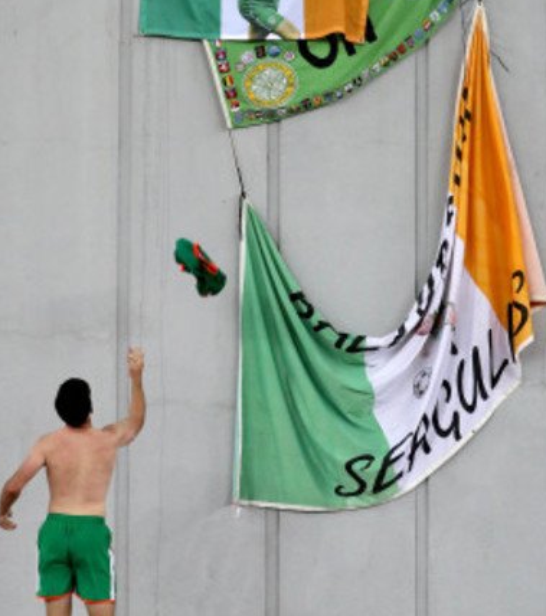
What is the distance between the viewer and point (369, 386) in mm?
15719

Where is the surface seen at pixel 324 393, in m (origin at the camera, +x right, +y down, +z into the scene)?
(0.38, 0.63, 15.71)

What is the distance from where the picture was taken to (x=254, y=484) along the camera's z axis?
1558 cm

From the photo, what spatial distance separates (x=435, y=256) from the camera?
15.8 m

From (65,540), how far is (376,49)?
15.4 feet

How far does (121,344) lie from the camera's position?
15671 millimetres

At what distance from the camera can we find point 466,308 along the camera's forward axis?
1578cm

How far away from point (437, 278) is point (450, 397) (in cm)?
89

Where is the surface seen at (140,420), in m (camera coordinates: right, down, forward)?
(-0.83, 0.71, 13.44)

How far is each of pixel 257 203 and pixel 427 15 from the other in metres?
1.89

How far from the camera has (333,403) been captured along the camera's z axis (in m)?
15.7

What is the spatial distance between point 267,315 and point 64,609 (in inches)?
129

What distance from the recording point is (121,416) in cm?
1567

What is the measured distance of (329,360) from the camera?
619 inches

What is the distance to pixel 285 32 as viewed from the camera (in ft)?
52.0

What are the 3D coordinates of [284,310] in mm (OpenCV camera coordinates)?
(85, 16, 15673)

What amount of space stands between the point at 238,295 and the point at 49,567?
3.17 metres

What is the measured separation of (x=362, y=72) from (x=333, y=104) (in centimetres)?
32
